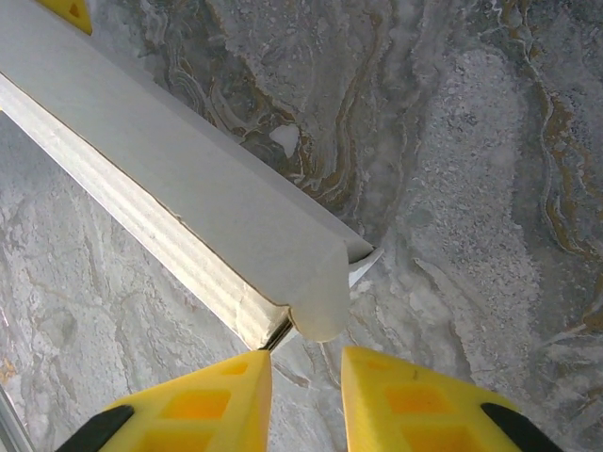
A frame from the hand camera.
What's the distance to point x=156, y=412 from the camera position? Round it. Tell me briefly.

The camera sees point x=156, y=412 at a depth of 0.06 m.

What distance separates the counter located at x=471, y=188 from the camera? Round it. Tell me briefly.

The depth of the counter located at x=471, y=188 is 0.21 m.

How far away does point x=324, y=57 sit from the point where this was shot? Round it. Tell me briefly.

The image puts point x=324, y=57 at a depth of 0.23 m.

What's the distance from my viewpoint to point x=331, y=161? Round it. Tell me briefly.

The camera is separated from point x=331, y=161 by 0.23 m.

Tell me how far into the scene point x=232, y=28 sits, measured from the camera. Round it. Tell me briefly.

The camera depth at point x=232, y=28 is 0.25 m.

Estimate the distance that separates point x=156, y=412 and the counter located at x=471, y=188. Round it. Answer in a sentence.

The distance from point x=156, y=412 to the counter located at x=471, y=188 is 0.19 m.

